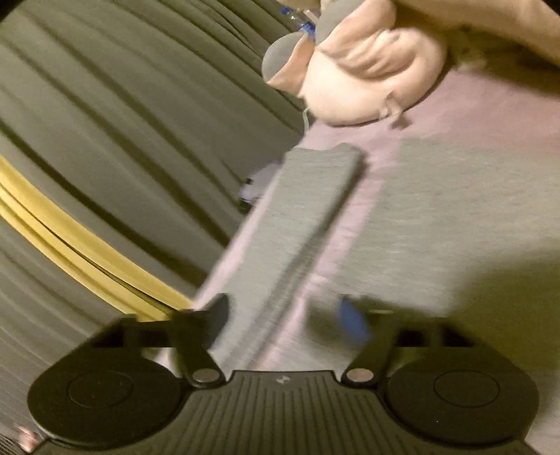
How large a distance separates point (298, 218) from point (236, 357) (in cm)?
13.6

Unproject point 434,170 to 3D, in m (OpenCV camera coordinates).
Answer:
(0.100, -0.045, 0.151)

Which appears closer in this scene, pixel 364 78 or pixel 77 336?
pixel 364 78

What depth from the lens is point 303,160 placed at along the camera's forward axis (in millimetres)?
303

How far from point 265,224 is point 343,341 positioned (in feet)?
0.57

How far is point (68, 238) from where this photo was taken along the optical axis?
2.348ft

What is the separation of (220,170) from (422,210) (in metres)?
0.96

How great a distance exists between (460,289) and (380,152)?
0.15m

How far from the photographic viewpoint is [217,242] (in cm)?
102.8

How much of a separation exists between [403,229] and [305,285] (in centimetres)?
8.0

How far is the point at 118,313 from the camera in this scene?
0.86m

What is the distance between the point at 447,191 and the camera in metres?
0.14

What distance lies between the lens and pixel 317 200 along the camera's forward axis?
23.3cm

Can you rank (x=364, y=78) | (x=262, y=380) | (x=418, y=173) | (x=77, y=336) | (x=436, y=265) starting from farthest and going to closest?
(x=77, y=336) → (x=364, y=78) → (x=418, y=173) → (x=436, y=265) → (x=262, y=380)

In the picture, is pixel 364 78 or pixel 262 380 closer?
pixel 262 380

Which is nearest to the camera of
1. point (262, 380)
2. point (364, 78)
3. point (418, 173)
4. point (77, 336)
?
point (262, 380)

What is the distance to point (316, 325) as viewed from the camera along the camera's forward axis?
0.16 metres

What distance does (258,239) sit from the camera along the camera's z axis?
0.906 ft

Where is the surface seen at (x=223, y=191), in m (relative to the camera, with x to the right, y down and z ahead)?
(-0.253, -0.190, 1.021)

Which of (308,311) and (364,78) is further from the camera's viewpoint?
(364,78)

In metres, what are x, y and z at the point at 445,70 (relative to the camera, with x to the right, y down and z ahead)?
(0.174, -0.183, 0.200)

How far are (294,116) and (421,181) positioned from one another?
1119 mm

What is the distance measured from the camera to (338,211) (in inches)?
8.16
